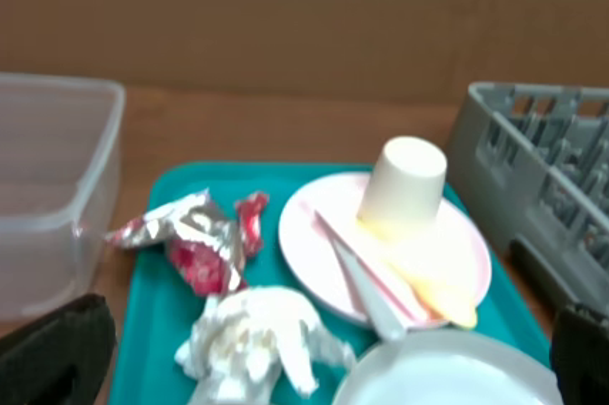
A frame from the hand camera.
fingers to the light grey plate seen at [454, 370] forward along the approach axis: 15.4 cm
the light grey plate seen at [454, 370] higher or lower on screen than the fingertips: lower
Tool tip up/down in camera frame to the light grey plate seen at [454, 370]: down
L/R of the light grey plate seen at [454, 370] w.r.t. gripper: right
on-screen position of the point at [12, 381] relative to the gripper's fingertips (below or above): below
